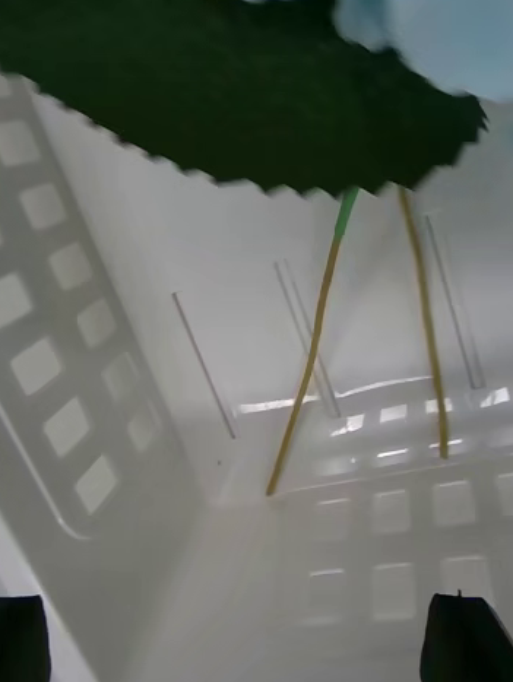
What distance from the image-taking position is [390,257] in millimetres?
220

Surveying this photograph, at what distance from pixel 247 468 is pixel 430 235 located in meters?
0.132

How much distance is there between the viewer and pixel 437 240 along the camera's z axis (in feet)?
0.701

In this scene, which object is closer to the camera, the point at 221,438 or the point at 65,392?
the point at 65,392

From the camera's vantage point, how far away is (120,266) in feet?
0.801

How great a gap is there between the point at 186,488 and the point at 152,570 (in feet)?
0.142

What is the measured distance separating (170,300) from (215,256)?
0.095ft

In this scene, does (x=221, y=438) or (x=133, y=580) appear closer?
(x=133, y=580)

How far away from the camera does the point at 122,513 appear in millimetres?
223

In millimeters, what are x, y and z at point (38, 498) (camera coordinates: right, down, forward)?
(-72, 52, 188)

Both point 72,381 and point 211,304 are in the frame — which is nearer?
point 72,381

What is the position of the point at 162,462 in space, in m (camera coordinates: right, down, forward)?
(-0.042, 0.054, 0.255)

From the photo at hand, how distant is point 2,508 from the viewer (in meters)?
0.175

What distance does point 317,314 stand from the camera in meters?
0.235

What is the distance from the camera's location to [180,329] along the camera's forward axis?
0.820ft

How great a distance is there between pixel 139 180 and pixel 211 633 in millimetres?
178

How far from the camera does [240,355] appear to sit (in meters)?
0.249

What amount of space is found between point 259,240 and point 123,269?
6.1 centimetres

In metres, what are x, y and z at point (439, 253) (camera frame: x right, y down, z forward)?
(0.068, -0.033, 0.215)

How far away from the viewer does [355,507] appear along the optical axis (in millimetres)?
247

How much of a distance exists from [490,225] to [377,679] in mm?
156
